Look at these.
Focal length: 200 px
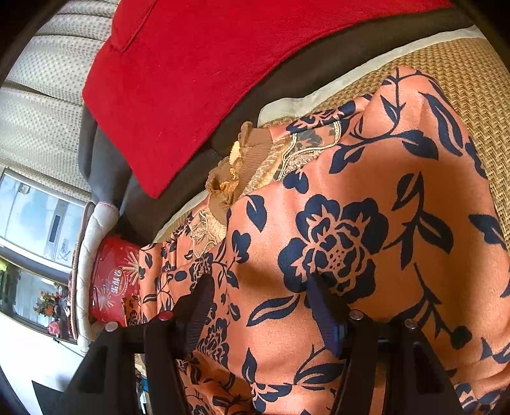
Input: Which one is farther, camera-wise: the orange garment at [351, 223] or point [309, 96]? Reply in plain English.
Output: Point [309, 96] is farther.
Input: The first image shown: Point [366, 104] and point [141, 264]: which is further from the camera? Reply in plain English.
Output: That's point [141, 264].
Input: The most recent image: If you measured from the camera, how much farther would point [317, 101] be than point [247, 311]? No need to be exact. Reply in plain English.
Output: 3 inches.
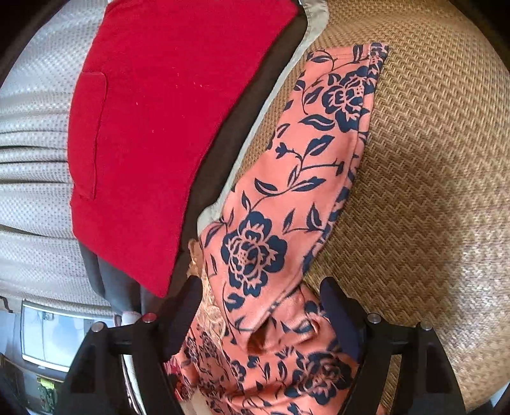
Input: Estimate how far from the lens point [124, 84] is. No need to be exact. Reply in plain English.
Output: I'd say 11 inches.
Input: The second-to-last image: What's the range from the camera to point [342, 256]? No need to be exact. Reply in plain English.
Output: 5 inches.
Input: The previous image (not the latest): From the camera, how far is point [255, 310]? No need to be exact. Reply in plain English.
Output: I'd say 6 inches.
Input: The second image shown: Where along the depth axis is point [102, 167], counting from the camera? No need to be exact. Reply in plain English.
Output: Roughly 15 inches from the viewpoint.
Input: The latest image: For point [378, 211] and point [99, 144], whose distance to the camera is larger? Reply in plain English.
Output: point [99, 144]
